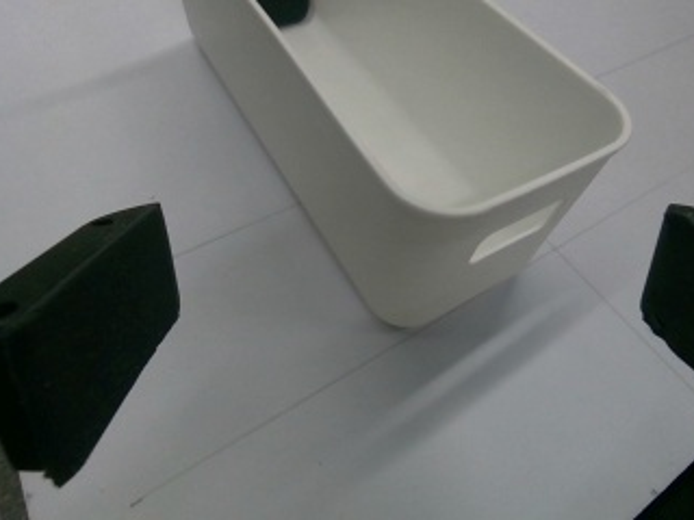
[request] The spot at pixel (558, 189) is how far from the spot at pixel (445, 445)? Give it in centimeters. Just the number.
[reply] 10.9
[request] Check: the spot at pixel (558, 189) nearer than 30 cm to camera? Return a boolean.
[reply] True
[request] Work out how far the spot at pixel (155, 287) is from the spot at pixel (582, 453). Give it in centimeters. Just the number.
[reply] 18.1
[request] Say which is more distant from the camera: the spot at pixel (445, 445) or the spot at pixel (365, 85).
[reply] spot at pixel (365, 85)
